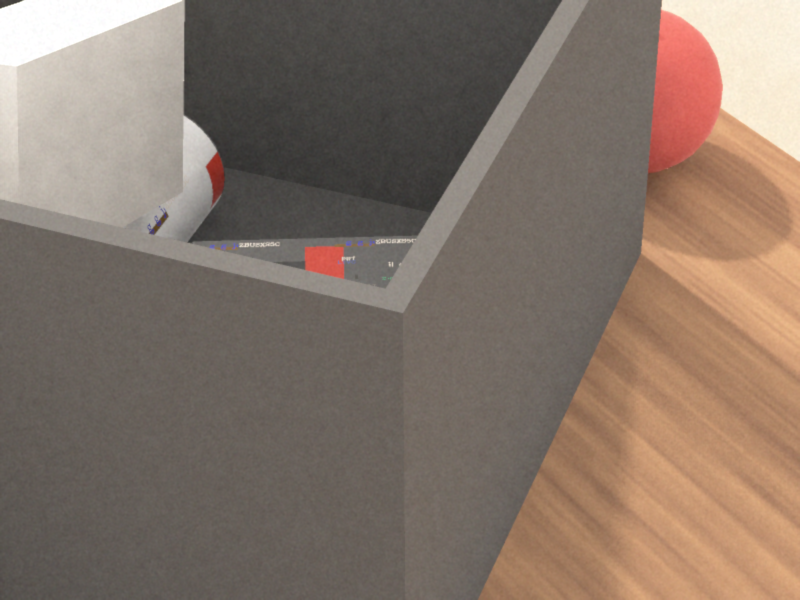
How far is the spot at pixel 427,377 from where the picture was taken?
54.8 cm.
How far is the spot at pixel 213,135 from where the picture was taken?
84.2 cm.
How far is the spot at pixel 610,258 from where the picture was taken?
75.2 cm.
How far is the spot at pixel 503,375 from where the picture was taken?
63.1 cm.
